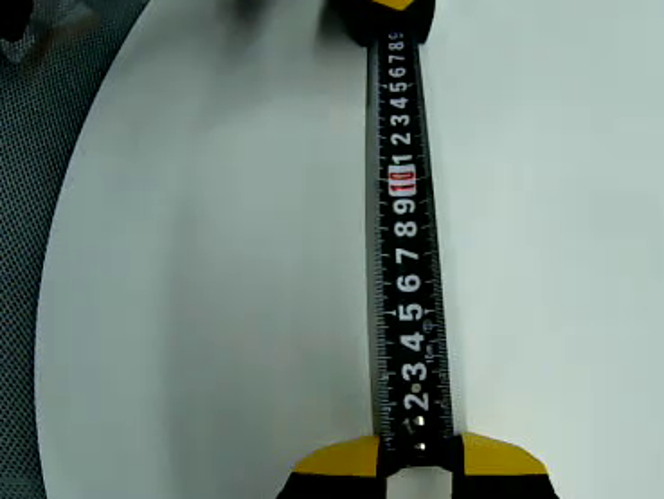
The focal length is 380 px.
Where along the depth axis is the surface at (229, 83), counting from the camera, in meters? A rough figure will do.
0.19 meters
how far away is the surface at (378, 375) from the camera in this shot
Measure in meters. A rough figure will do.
0.11 meters
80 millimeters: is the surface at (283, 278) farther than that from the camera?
yes
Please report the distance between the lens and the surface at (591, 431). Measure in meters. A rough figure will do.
0.10 meters
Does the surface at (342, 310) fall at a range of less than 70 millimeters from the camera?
no
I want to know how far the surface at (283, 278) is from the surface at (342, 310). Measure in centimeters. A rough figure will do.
3 centimeters
